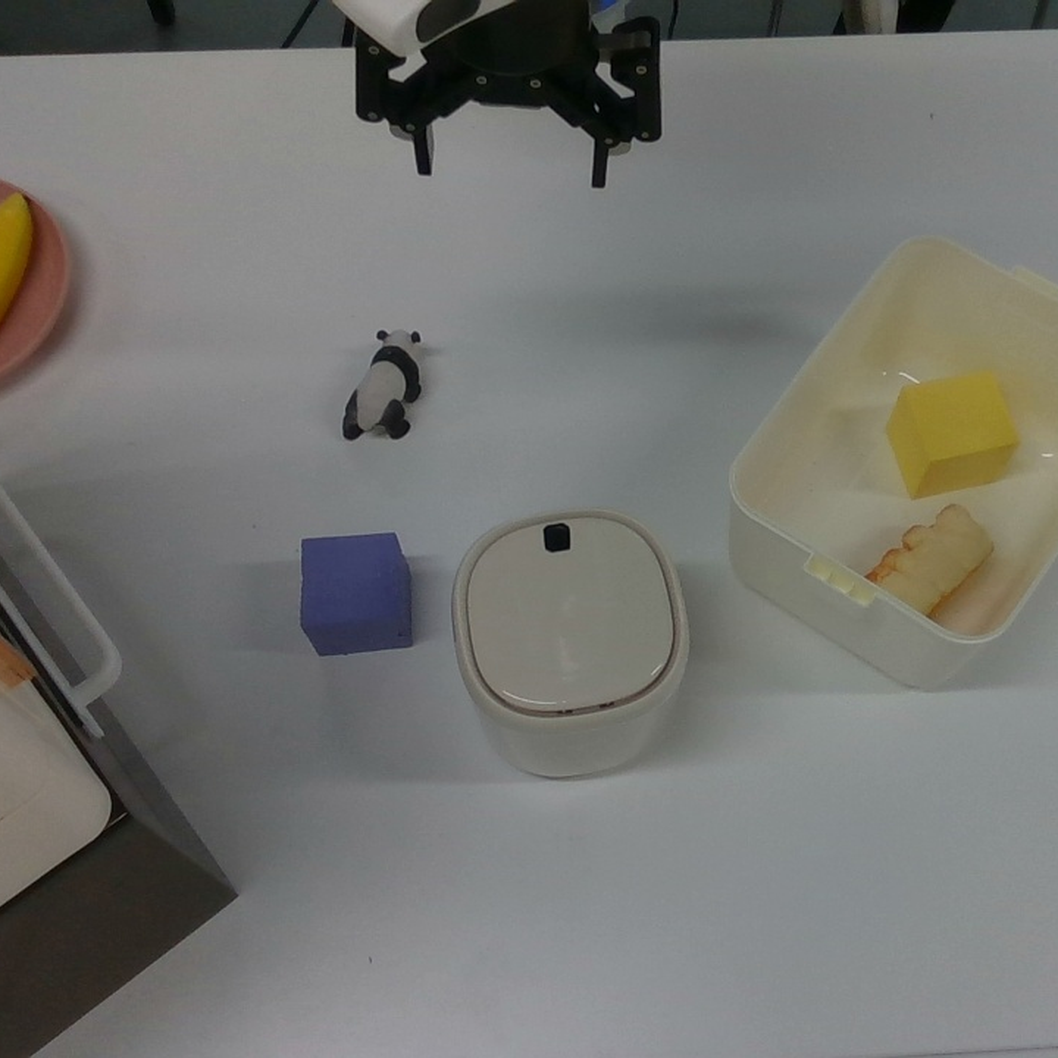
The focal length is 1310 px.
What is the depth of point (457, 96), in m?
0.624
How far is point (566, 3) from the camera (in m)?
0.555
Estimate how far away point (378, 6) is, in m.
0.491
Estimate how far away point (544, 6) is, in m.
0.547
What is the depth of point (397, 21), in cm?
49.3
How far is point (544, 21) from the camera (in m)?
0.554
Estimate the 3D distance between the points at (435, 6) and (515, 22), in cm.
5.8
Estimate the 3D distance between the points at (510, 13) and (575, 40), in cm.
4.5
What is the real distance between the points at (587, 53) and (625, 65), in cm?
2.2
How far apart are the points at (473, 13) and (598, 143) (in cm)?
13.0
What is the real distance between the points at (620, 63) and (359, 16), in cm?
15.7
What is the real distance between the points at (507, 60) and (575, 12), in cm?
3.6
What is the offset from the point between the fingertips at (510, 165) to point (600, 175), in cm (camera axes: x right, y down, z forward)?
4.8, 0.9, -1.2
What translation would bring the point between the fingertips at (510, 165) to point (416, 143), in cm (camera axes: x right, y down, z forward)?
-4.5, -0.3, -3.1
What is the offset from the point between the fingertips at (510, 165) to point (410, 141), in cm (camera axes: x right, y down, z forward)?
-4.9, -0.5, -2.6
